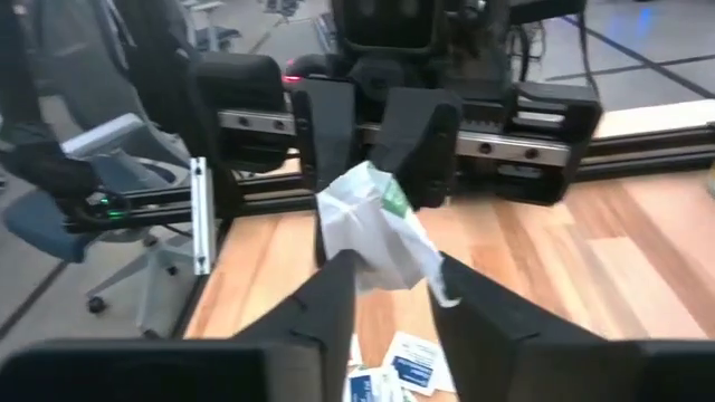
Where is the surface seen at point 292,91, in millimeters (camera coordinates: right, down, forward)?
(-29, -49, 161)

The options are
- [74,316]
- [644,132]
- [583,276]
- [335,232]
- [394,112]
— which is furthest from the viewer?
[74,316]

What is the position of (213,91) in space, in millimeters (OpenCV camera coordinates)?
(-70, -54, 176)

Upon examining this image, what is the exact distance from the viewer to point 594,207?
441 mm

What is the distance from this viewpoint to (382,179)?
109 mm

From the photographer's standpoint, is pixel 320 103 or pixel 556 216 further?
pixel 556 216

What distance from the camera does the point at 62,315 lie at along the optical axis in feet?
5.228

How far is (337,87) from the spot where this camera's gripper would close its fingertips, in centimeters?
8.3

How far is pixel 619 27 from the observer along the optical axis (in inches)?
126.70

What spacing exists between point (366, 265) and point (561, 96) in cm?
10.8

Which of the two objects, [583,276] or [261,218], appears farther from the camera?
[261,218]

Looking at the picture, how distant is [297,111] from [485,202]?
1.229ft

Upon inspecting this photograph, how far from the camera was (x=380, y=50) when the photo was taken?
0.173m

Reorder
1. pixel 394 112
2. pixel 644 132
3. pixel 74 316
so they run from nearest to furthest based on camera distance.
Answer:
pixel 394 112, pixel 644 132, pixel 74 316

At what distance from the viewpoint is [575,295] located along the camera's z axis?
0.354m

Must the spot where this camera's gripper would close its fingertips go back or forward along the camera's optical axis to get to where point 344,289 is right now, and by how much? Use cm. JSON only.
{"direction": "back", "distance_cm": 3.0}

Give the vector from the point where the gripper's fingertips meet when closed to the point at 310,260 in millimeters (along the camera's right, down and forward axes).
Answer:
(-70, 54, 339)

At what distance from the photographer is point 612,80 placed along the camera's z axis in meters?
2.465

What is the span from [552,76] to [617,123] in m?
2.505

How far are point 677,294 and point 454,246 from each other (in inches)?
8.28

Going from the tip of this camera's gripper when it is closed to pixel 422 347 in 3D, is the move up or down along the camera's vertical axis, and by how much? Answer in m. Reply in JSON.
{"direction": "down", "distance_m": 0.117}

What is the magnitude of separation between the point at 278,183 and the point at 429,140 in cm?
43.2

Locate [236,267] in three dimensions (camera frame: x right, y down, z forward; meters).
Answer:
(-0.155, 0.083, 0.459)

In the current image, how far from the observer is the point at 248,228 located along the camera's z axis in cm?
51.6

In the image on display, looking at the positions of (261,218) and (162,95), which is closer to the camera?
(162,95)

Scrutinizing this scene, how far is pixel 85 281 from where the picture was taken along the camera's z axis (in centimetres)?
173.5

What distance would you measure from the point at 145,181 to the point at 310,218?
0.900 metres
